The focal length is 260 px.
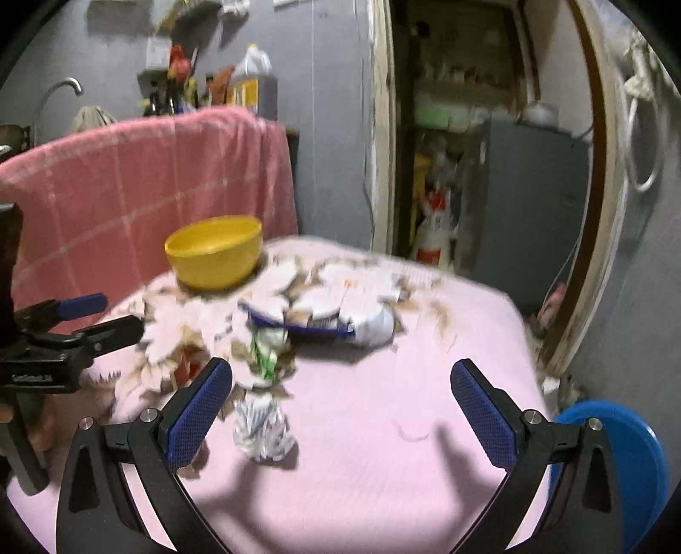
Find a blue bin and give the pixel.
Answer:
(626,465)

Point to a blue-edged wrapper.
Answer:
(324, 322)

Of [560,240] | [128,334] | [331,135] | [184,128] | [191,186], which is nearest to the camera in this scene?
[128,334]

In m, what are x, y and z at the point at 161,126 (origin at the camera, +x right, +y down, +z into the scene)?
(-0.257, -0.229, 0.265)

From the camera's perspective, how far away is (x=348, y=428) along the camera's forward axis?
0.148 metres

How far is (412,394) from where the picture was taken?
164 millimetres

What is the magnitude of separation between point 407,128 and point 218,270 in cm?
139.6

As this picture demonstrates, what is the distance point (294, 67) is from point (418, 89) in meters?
1.351

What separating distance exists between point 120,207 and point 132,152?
0.253 ft

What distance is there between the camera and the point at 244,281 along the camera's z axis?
0.328m

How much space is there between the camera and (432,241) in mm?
1503

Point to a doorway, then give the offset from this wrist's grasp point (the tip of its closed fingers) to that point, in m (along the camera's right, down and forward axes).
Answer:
[490, 149], offset (0.564, -0.533, 0.628)

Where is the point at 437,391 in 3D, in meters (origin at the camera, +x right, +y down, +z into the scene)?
(0.070, 0.075, 0.162)

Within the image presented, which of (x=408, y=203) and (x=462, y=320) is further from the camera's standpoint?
(x=408, y=203)

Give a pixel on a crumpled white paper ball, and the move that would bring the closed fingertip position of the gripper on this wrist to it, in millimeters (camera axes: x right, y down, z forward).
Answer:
[263,431], offset (-43, 47, -2)

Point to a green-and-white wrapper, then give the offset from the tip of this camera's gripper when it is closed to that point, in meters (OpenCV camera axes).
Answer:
(266, 354), offset (-0.057, 0.019, 0.067)

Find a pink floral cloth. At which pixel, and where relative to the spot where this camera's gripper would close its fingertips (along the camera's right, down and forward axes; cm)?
(383, 426), offset (2.8, 5.3, 1.7)

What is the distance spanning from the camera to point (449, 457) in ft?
0.388

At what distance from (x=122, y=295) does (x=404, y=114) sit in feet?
4.846

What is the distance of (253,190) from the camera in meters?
0.496

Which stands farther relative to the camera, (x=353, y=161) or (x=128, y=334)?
(x=353, y=161)

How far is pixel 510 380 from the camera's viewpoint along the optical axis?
15.9cm

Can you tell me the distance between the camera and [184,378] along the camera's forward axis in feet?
0.551
